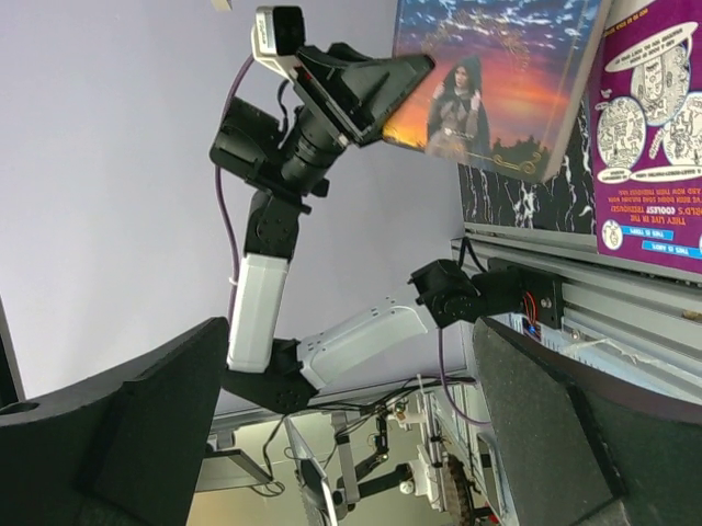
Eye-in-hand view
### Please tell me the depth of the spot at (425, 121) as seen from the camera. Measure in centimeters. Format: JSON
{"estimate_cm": 35.8}

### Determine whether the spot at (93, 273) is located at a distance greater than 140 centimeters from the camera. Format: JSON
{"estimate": false}

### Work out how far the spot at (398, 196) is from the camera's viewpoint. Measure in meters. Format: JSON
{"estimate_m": 0.880}

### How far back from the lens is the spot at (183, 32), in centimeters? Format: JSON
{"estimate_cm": 79.2}

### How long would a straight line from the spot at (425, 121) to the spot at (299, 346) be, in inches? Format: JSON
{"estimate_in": 14.5}

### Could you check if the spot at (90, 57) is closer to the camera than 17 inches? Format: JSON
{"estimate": false}

